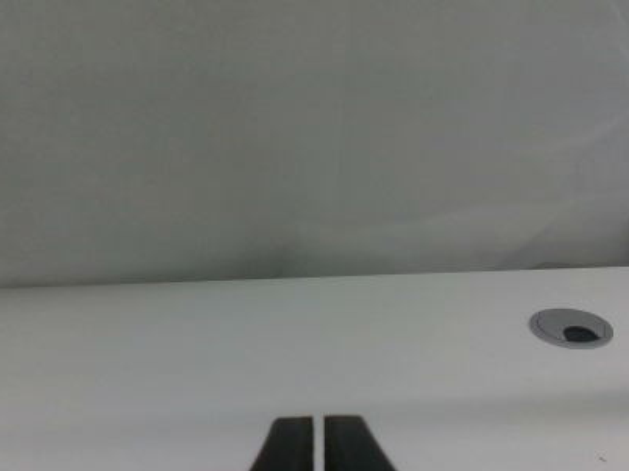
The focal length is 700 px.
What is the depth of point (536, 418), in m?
0.416
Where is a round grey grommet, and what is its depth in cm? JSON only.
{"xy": [570, 328], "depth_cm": 51.2}
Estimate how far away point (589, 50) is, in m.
0.562
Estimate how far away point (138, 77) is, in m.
0.534
